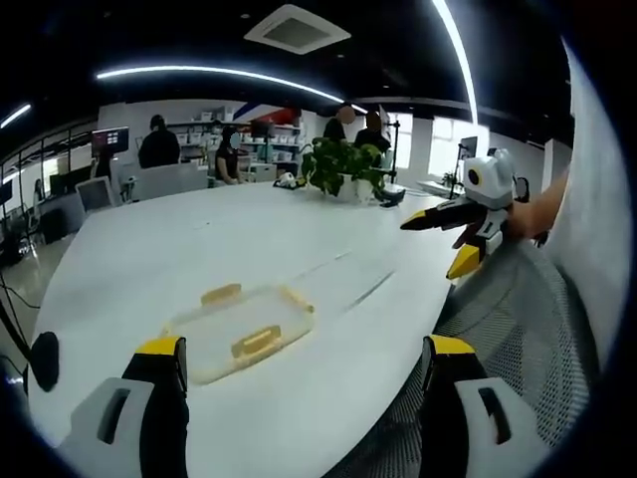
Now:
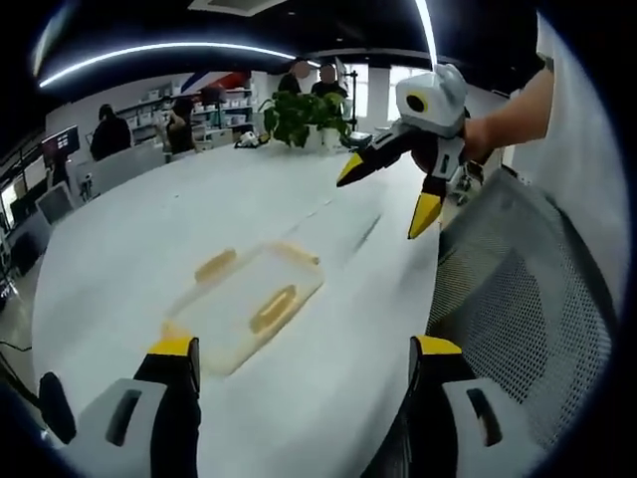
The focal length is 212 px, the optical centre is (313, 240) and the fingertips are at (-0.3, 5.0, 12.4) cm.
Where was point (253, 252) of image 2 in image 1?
[254, 291]
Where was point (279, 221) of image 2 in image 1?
[292, 265]
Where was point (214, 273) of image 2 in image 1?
[217, 301]
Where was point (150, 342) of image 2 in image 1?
[144, 339]
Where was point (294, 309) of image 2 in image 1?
[277, 346]
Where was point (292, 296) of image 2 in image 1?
[276, 335]
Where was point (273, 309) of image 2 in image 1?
[255, 341]
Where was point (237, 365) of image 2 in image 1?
[215, 379]
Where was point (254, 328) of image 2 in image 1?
[235, 353]
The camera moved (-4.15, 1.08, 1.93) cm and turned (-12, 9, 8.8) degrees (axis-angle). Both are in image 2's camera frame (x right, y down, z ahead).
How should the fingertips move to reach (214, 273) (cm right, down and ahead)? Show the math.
In image 1: (217, 301)
Lens distortion: small
Without the rotation = (217, 301) rotated by (12, -9, -8.8) degrees = (187, 275)
Shift in x = 187 - 214 = -27 px
Pixels from centre = 187 - 313 = -126 px
Depth = (focal length * move right - pixels from centre * move ahead) / shift = (212 * (-4.15) - (-126) * 1.93) / (-27) = (-879.8 - (-243.18)) / (-27) = -636.62 / (-27) = 23.6 cm
Right of the camera: about -12.1 cm
Down from the camera: about 4.0 cm
From the fingertips = (right, down, depth) - fingertips = (-12.1, 4.0, 23.6) - (-0.3, 5.0, 12.4) = (-11.8, -1.0, 11.2) cm
Between the fingers? no
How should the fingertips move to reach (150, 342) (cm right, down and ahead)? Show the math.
In image 1: (144, 339)
Lens distortion: too large to triangulate
Depth by eye: about 15.6 cm
Right of the camera: about -17.5 cm
Down from the camera: about 10.9 cm
From the fingertips = (right, down, depth) - fingertips = (-17.5, 10.9, 15.6) - (-0.3, 5.0, 12.4) = (-17.2, 5.9, 3.2) cm
Between the fingers? no
